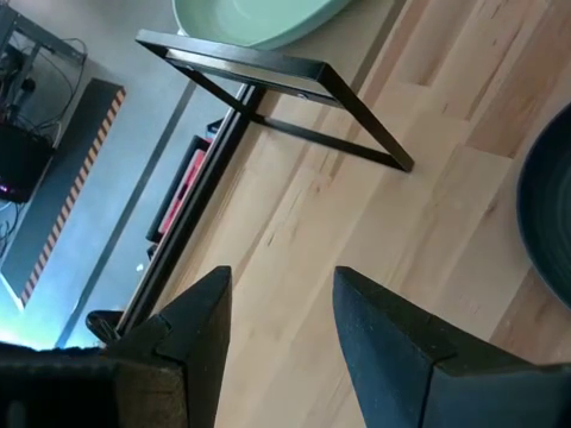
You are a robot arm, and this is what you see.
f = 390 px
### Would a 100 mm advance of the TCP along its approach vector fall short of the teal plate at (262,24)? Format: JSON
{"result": true}

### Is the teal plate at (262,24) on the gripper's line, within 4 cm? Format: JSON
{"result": false}

